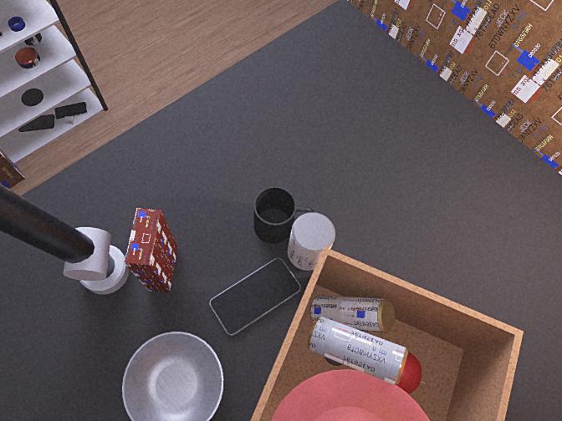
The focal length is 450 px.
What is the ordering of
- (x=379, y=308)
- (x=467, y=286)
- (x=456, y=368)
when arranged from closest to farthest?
1. (x=379, y=308)
2. (x=456, y=368)
3. (x=467, y=286)

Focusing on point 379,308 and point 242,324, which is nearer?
point 379,308

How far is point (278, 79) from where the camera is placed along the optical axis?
1.027 metres

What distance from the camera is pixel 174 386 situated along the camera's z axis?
0.746 m

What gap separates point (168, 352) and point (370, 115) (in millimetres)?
644

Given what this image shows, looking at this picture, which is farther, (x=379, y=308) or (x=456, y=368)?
(x=456, y=368)

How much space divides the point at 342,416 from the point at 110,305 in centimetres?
44.0

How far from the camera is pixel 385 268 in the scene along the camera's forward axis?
2.814 ft

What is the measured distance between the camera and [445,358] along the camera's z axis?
0.794 m

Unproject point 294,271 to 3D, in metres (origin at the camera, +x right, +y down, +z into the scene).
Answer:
(0.025, 0.114, 0.845)

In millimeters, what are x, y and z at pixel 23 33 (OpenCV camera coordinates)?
(-917, -631, 1548)

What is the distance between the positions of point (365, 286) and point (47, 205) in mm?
632

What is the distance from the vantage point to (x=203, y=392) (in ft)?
2.437

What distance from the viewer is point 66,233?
0.639 meters

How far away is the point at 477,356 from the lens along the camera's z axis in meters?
0.737

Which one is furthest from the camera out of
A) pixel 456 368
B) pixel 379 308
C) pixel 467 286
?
pixel 467 286

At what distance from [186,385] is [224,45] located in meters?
1.908

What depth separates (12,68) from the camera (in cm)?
170.1

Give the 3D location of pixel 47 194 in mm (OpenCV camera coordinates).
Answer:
(-472, -33, 879)

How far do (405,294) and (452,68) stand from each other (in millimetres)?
579

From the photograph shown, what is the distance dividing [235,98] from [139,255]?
0.476 meters

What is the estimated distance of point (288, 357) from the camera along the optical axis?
0.778 m
